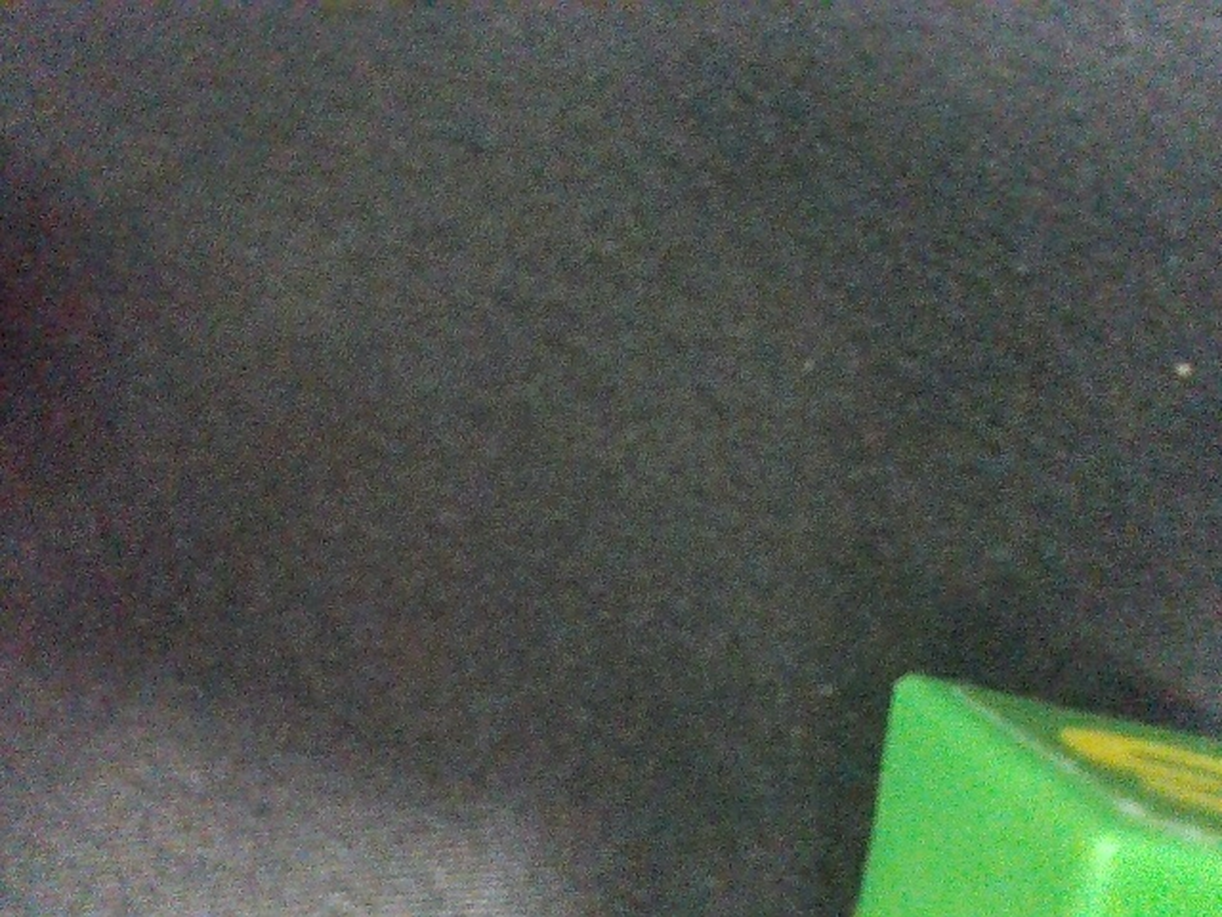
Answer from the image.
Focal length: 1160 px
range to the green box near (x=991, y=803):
7 cm.
